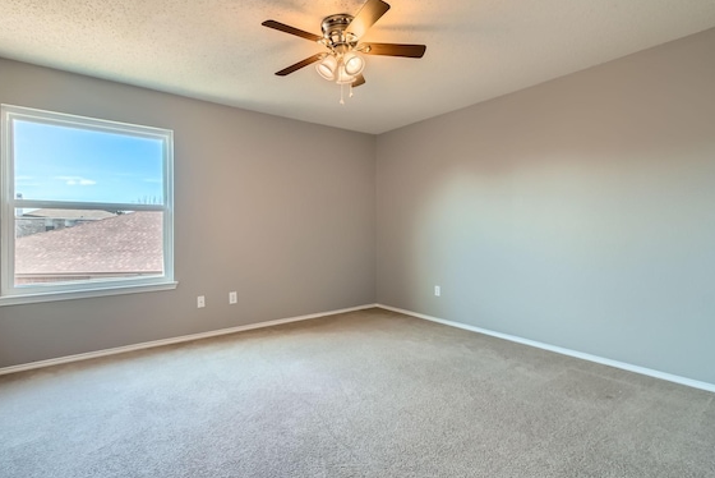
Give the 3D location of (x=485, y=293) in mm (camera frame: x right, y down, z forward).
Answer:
(1364, 583, 3942)

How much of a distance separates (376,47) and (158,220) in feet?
8.61

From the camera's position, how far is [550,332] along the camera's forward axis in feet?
11.3

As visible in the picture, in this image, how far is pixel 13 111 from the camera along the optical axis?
2731 mm

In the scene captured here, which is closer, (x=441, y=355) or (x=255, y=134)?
(x=441, y=355)

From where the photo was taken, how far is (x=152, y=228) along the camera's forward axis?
3449 mm

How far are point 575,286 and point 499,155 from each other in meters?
1.45

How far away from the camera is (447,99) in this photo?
12.5ft

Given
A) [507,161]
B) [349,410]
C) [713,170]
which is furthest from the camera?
[507,161]

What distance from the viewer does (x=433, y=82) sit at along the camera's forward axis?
3.35m

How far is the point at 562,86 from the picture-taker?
333 cm

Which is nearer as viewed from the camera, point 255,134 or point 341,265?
point 255,134

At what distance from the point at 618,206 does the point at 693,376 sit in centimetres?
132

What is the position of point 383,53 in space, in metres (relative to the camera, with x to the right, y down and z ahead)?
(0.15, -1.12, 2.20)

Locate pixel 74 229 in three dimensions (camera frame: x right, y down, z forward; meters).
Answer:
(-2.46, -0.08, 3.03)

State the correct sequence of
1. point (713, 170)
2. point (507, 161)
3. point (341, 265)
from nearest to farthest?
point (713, 170) → point (507, 161) → point (341, 265)

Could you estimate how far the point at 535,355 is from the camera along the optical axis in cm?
324

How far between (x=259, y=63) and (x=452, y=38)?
1.47 m

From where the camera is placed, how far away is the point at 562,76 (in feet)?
10.9

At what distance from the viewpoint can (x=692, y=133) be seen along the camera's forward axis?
2.69 meters

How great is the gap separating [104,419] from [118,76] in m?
2.73

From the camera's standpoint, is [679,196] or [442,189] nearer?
[679,196]

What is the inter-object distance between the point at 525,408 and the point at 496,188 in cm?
225
